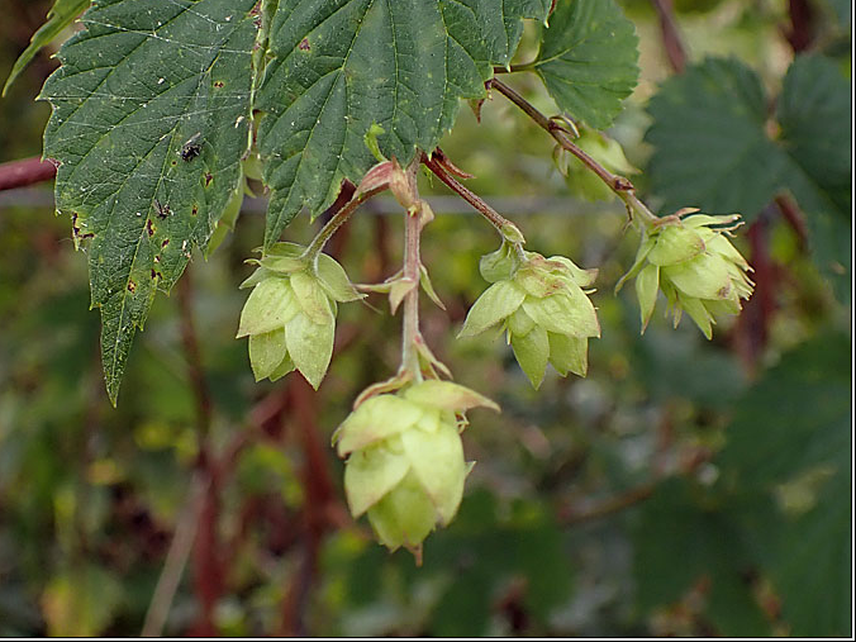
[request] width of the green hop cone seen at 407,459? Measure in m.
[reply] It measures about 0.024m.
